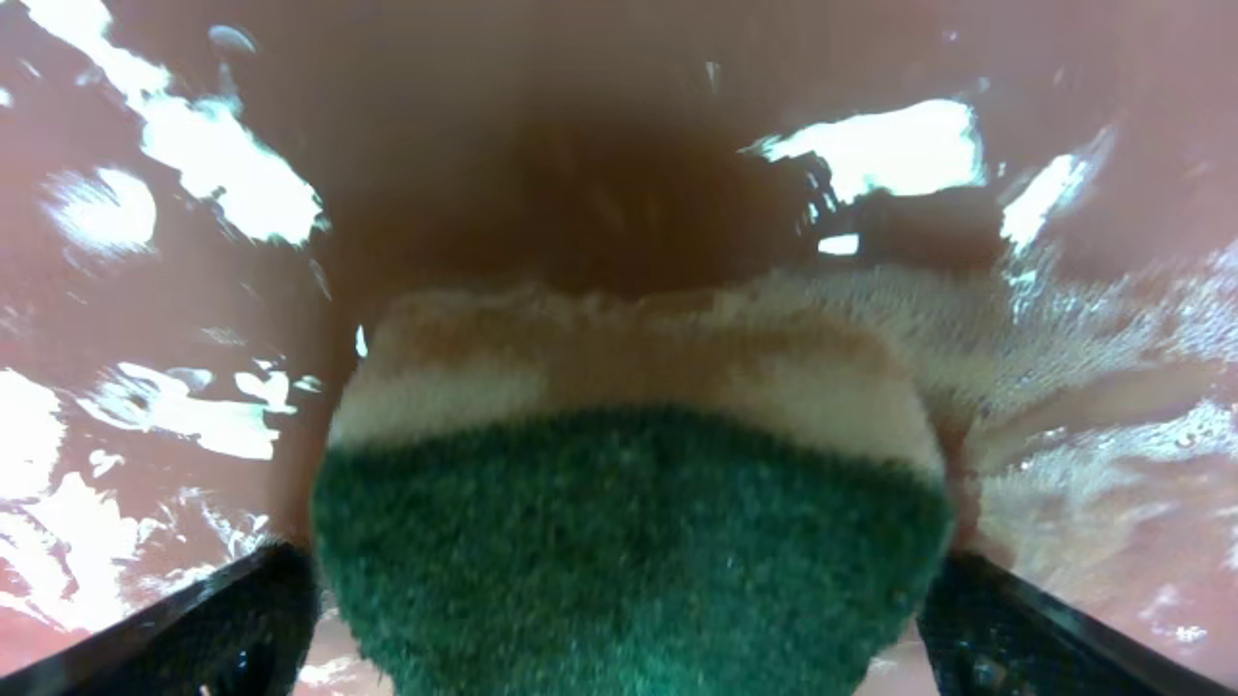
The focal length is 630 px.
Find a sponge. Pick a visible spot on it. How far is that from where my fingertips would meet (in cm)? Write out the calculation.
Where the fingertips would meet: pixel (613, 572), depth: about 9.5 cm
Sponge: pixel (629, 486), depth: about 6.6 cm
Ahead = object depth - fingertip depth = 6.6 - 9.5 = -2.9 cm
Right of the fingertips: about 0.2 cm
Down from the fingertips: about -1.9 cm
Distance = sqrt(ahead^2 + right^2 + down^2) = sqrt((-2.9)^2 + 0.2^2 + (-1.9)^2) = 3.5 cm
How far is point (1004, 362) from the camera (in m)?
0.073
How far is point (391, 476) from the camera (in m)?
0.065
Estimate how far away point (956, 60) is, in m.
0.057
